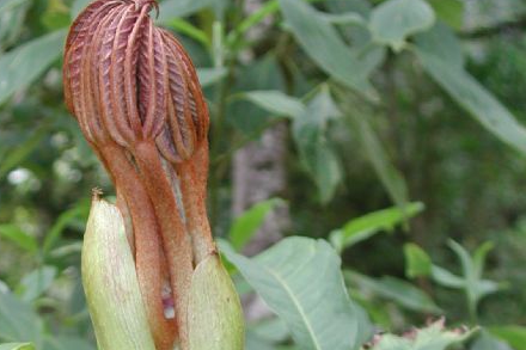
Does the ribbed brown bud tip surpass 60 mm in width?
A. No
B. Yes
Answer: A
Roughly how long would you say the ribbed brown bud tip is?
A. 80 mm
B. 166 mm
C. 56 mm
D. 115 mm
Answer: C
